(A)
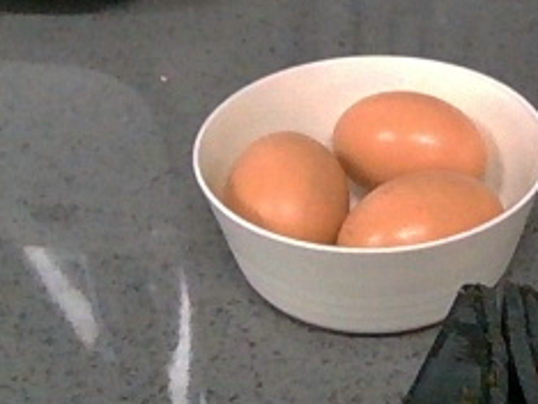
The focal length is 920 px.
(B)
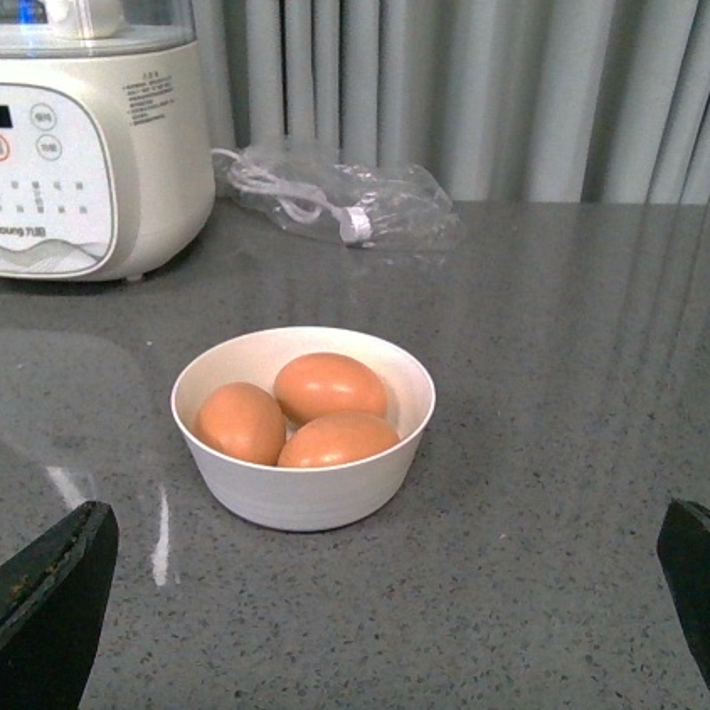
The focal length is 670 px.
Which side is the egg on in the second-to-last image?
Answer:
right
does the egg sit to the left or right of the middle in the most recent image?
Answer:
left
